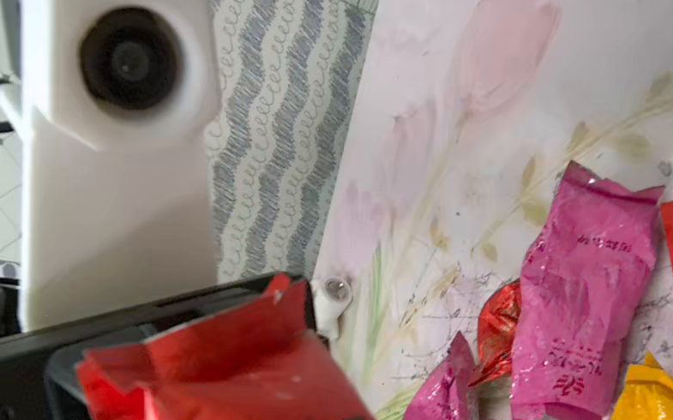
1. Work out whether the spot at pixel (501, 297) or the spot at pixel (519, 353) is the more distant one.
The spot at pixel (501, 297).
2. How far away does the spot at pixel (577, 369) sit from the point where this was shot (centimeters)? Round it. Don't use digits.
Twenty-nine centimetres.
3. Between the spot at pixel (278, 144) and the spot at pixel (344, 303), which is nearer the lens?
The spot at pixel (344, 303).
